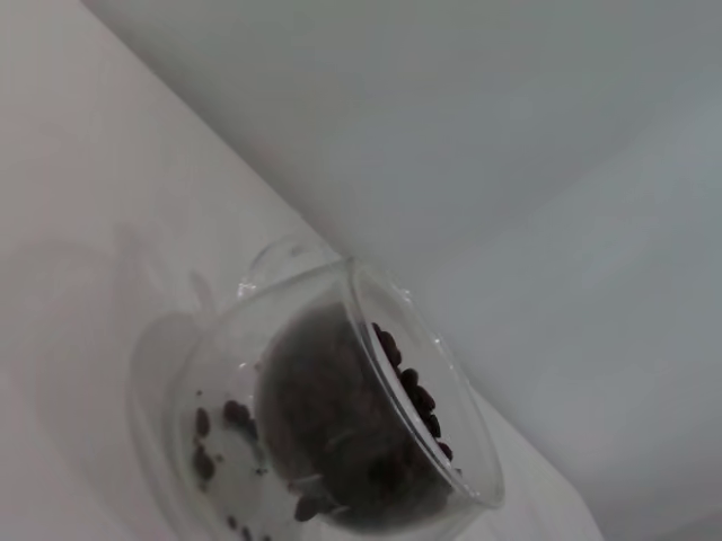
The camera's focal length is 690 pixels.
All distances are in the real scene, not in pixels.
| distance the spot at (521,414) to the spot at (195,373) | 562mm |
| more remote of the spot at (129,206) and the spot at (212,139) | the spot at (212,139) |
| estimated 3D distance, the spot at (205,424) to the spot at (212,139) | 222mm |
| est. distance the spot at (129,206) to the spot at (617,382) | 609mm |
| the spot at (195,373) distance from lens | 242mm |
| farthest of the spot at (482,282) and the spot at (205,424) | the spot at (482,282) |
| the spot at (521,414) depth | 739mm |
